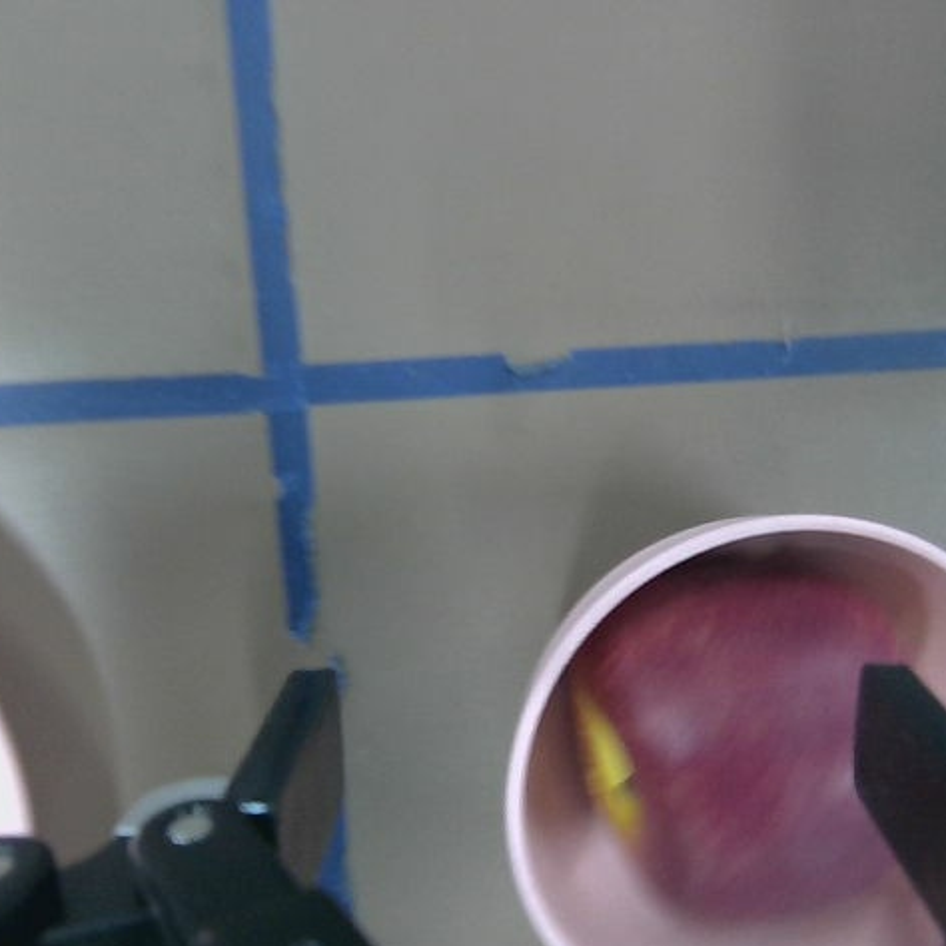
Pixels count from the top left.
With a tolerance of 1 centimetre, is the gripper pointed at the apple?
nope
In the direction the fingers point, how far is the apple ahead of the jaws? Reply in plain English.
3.1 centimetres forward.
